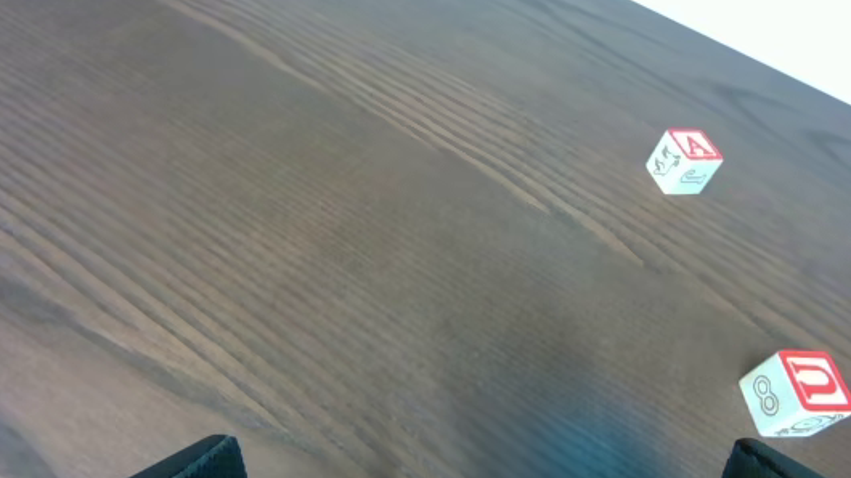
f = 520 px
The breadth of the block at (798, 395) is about 43 millimeters.
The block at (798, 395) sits 229 millimeters from the camera.
